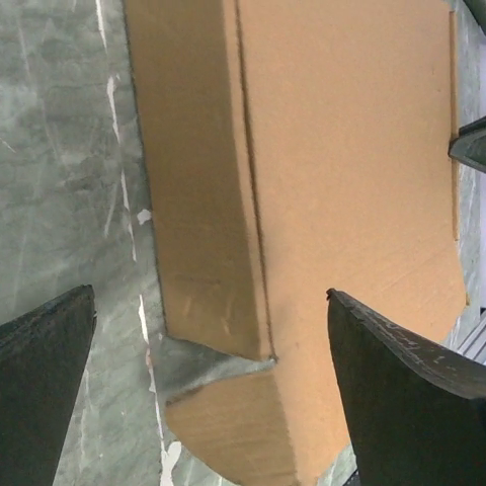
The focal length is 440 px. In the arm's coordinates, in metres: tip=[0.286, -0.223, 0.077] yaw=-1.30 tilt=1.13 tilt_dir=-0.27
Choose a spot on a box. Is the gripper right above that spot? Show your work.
Box: pixel (296, 90)
Where the gripper would land: (103, 284)
Gap right in the image ≈ 0.048 m
Gap up in the image ≈ 0.083 m
Image right, in the arm's axes = (cos(yaw), sin(yaw)) = (cos(-1.30), sin(-1.30)) = (0.267, -0.964)
Image up, in the arm's axes = (-sin(yaw), cos(yaw)) = (0.964, 0.267)
Move = gap right · image right + gap up · image up = 0.048 · (0.267, -0.964) + 0.083 · (0.964, 0.267) = (0.093, -0.024) m
Target = tip + move = (0.286, -0.223) + (0.093, -0.024) = (0.379, -0.247) m
Length of the move = √(0.093² + (-0.024)²) = 0.096 m
Lined up (within 0.02 m)? 0.096 ≥ 0.02, so no
